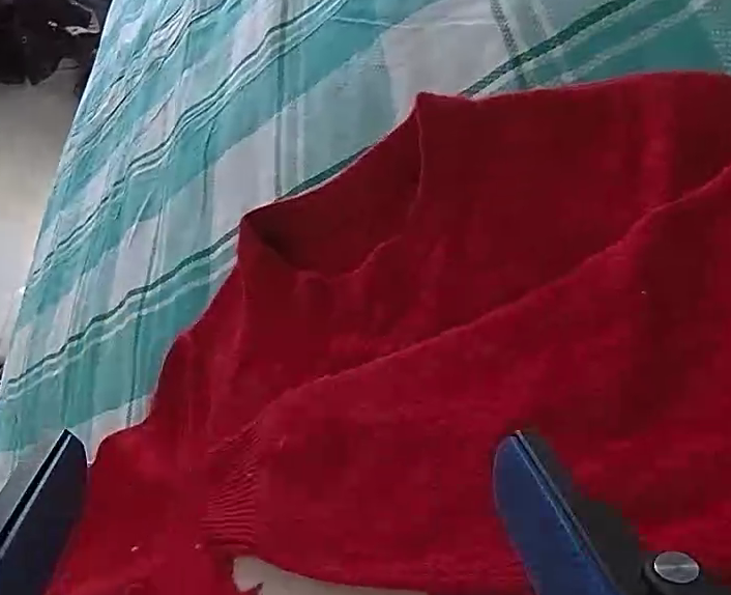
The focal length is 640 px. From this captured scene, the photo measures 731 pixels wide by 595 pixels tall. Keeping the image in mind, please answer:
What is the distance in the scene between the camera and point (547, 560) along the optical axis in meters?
0.09

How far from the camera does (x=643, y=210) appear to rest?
218 mm

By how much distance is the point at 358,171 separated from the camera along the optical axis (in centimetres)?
33.3

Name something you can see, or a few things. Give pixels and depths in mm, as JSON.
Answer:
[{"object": "red sweater", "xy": [483, 302], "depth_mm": 261}, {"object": "collar", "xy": [326, 241], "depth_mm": 338}]

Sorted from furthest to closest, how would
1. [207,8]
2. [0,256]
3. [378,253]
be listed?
1. [0,256]
2. [207,8]
3. [378,253]

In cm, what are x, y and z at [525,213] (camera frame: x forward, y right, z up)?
(25.6, 6.6, 3.4)

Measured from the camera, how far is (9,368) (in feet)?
2.51

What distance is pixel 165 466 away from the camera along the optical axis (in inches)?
14.86

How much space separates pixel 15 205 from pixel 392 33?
2210 millimetres

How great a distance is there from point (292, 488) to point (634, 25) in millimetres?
259

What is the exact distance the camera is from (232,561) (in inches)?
11.68

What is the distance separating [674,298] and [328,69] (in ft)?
0.94

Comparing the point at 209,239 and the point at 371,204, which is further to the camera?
the point at 209,239

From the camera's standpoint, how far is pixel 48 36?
2.09 metres

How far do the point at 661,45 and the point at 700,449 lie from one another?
16.4 cm

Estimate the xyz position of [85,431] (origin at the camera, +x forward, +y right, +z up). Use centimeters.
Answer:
(51.0, -24.1, -12.0)

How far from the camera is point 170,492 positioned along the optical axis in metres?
0.37
